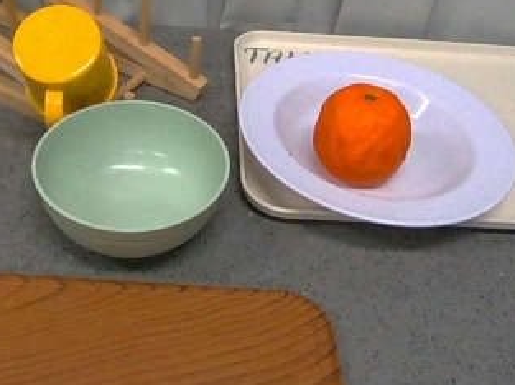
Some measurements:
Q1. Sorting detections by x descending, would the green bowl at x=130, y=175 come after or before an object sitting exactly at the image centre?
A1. after

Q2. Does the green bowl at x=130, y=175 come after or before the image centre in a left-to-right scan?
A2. before

